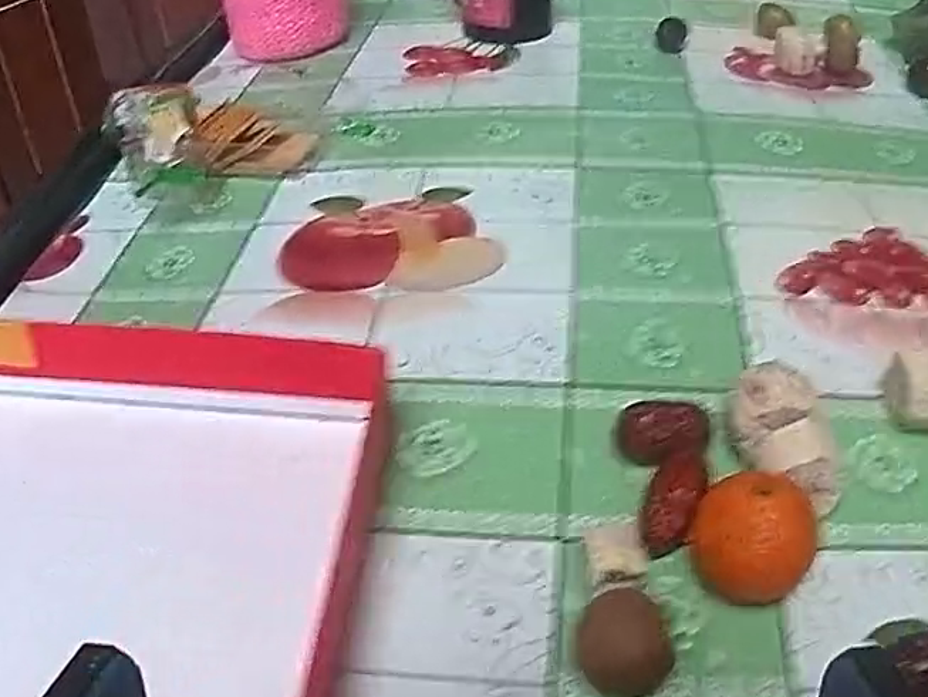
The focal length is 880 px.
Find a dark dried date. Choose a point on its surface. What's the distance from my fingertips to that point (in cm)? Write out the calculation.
Where the fingertips would meet: at (480, 634), depth ≈ 13.1 cm
Dark dried date: at (650, 428), depth ≈ 24.1 cm
Ahead = object depth - fingertip depth = 24.1 - 13.1 = 11.0 cm
Right of the fingertips ≈ 4.7 cm
Down from the fingertips ≈ -2.8 cm
Total distance = √(ahead² + right² + down²) = √(11.0² + 4.7² + (-2.8)²) = 12.3 cm
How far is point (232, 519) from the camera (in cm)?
23.5
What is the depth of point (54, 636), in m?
0.20
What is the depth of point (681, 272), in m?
0.31
